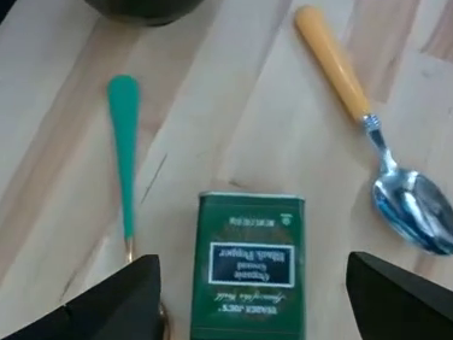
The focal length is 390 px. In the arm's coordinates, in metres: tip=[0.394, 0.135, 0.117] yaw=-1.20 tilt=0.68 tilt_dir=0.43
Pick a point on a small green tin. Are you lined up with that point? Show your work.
Small green tin: at (251, 274)
Going straight down, the gripper lands at: (254, 304)
Offset right in the image: about -0.002 m
Offset up in the image: about 0.015 m
Image right, in the arm's axes = (cos(yaw), sin(yaw)) = (cos(-1.20), sin(-1.20)) = (0.362, -0.932)
Image up, in the arm's axes = (-sin(yaw), cos(yaw)) = (0.932, 0.362)
Move = offset right * image right + offset up * image up = -0.002 * (0.362, -0.932) + 0.015 * (0.932, 0.362) = (0.013, 0.007) m
Target = tip + move = (0.394, 0.135) + (0.013, 0.007) = (0.407, 0.142) m
Length of the move = sqrt(0.013^2 + 0.007^2) = 0.015 m
Lined up (within 0.02 m)? 0.015 < 0.02, so yes
